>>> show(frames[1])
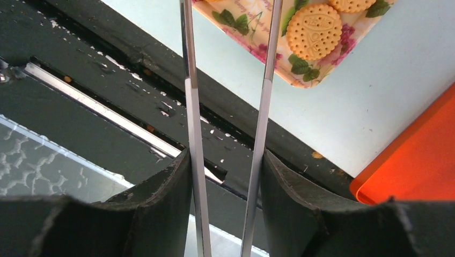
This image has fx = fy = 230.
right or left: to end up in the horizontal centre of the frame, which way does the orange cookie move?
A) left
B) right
A)
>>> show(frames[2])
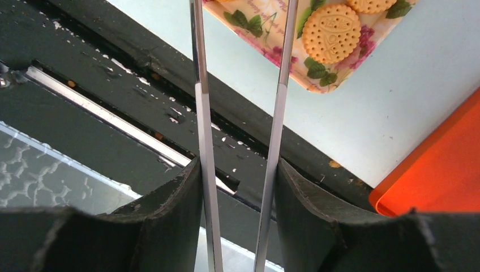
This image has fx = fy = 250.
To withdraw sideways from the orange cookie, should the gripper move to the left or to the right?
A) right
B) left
B)
